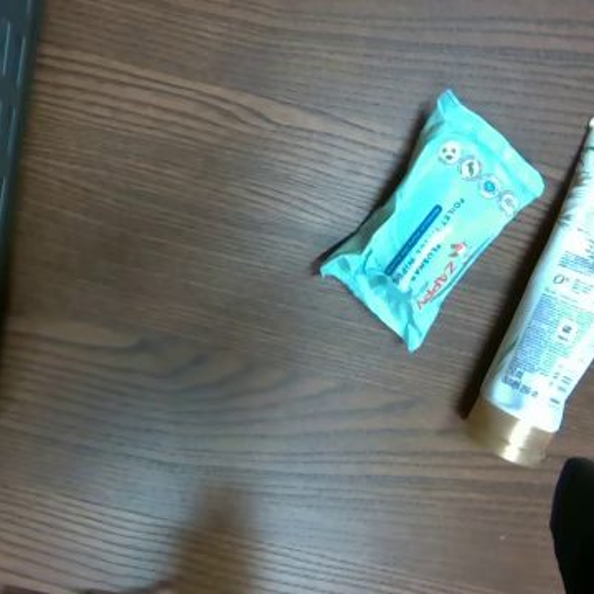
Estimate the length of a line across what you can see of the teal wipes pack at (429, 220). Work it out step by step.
Real size ≈ 12.4 cm
Edges: (364, 303), (499, 134)
Size in pixels = √((499 − 364)² + (303 − 134)²) = 216 px
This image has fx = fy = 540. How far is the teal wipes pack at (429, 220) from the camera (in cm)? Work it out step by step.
Depth = focal length × real size ÷ size in pixels = 540 × 12.4 ÷ 216 = 31.0 cm
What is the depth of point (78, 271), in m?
0.343
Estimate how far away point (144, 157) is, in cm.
33.2
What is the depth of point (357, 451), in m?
0.361
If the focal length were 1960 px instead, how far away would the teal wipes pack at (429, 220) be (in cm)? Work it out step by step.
Depth = focal length × real size ÷ size in pixels = 1960 × 12.4 ÷ 216 = 112.5 cm
